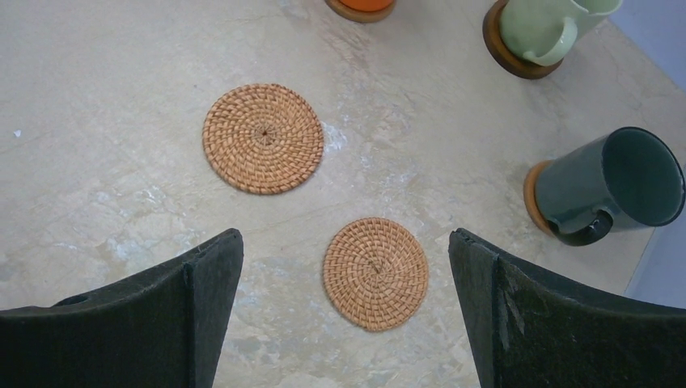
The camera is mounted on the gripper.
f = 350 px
### At what distance from the camera does the dark green cup appear in millimeters?
350 mm.

### hmm, the brown coaster at x=374, y=260... left of my hand or right?
Right.

### Which way should the end effector shift to line up with the dark green cup, left or right?
Right.

